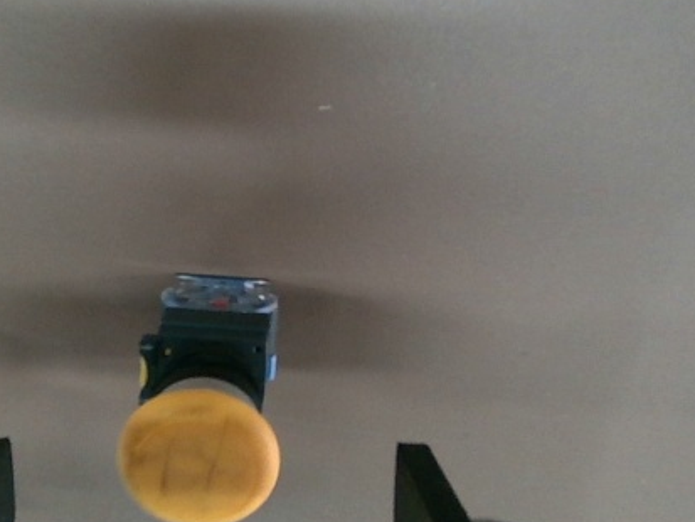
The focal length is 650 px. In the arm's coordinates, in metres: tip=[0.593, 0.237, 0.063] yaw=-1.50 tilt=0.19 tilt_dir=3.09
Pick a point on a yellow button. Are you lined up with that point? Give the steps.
Yellow button: pixel (199, 453)
Spot straight below the gripper: (210, 460)
Error right in the picture: about -0.001 m
Error up in the picture: about 0.009 m
Picture right, in the arm's axes = (cos(yaw), sin(yaw)) = (cos(-1.50), sin(-1.50)) = (0.071, -0.997)
Picture up, in the arm's axes = (-sin(yaw), cos(yaw)) = (0.997, 0.071)
Move = error right * picture right + error up * picture up = -0.001 * (0.071, -0.997) + 0.009 * (0.997, 0.071) = (0.009, 0.002) m
New position = tip + move = (0.593, 0.237) + (0.009, 0.002) = (0.602, 0.239) m
Distance to move = sqrt(0.009^2 + 0.002^2) = 0.009 m
Lined up (within 0.02 m)? 0.009 < 0.02, so yes
